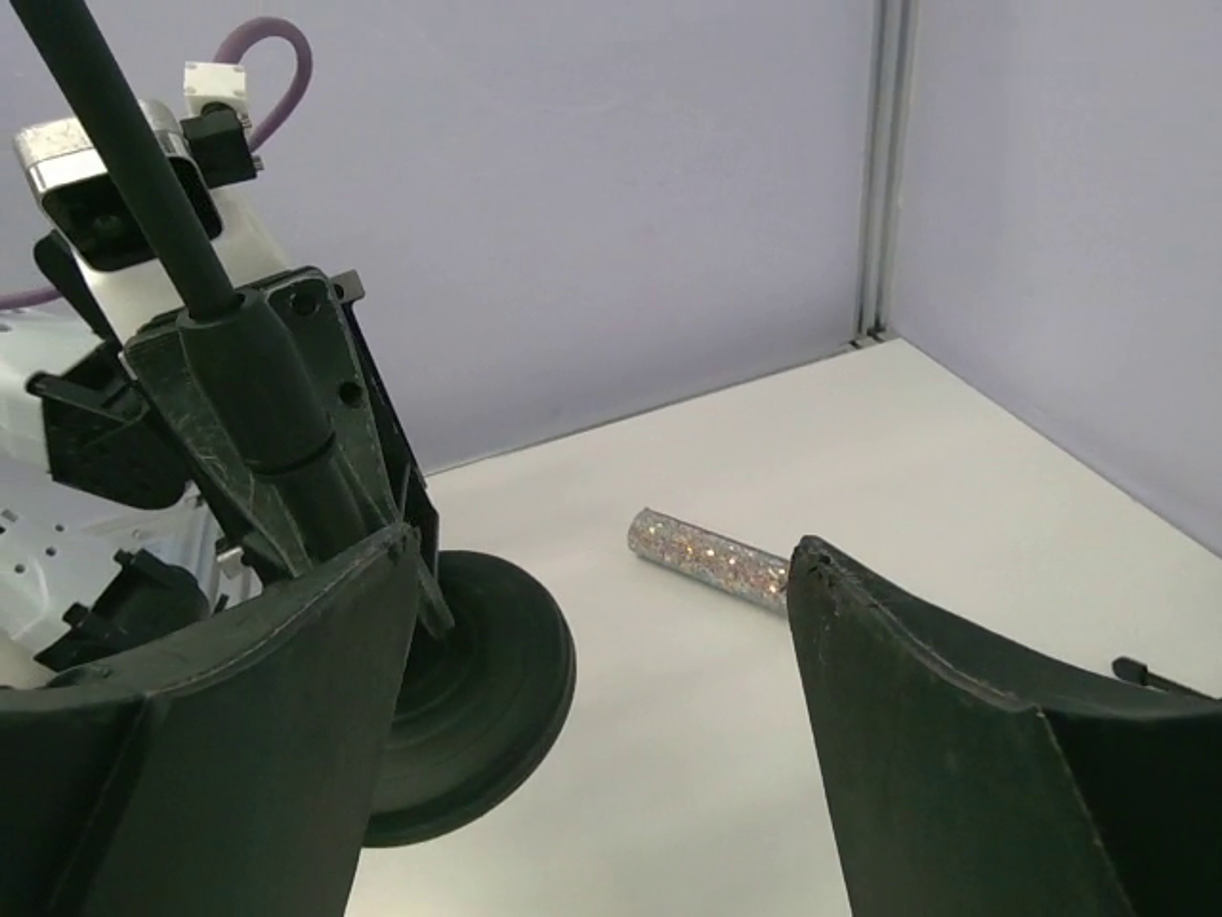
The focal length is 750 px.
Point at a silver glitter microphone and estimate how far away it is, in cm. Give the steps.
Location: (701, 554)
Endpoints: (702, 582), (720, 536)
Span in the image = sqrt((720 - 702)^2 + (582 - 536)^2) = 49 px
Actual span ≈ 3.9 cm
Depth = focal length * actual span / span in the image = 750 * 3.9 / 49 = 59.7 cm
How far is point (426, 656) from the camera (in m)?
0.237
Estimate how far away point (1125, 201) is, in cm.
56.6
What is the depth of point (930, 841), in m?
0.082
